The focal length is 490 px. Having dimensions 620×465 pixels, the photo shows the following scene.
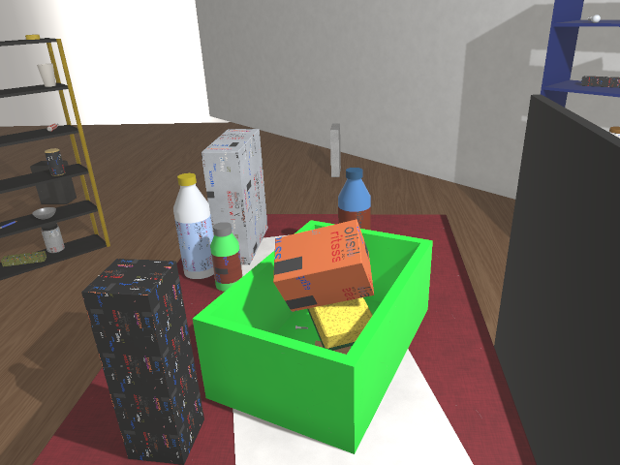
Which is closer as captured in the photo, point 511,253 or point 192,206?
point 192,206

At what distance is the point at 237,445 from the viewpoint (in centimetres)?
54.8

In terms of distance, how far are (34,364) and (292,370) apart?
1.622 meters

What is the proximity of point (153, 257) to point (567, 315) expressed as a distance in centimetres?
209.0

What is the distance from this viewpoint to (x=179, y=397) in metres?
0.511

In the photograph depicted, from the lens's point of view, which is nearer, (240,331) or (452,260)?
(240,331)

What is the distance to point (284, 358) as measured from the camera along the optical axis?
0.521 meters

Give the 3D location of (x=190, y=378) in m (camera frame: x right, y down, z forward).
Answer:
(-0.131, 0.159, 0.538)

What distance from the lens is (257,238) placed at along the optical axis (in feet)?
3.201

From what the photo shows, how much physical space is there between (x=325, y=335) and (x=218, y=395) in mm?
150

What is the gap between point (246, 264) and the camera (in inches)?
36.42

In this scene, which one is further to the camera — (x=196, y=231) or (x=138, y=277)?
(x=196, y=231)

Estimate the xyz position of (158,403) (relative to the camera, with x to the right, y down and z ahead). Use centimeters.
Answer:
(-15.2, 17.2, 49.4)

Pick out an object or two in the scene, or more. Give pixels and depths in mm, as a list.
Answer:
- box (237, 187): 859 mm
- bottle (225, 257): 815 mm

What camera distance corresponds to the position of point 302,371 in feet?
1.692

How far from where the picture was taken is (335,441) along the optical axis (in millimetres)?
536

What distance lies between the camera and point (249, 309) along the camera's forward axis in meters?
0.649

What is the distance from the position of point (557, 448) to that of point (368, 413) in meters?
0.481
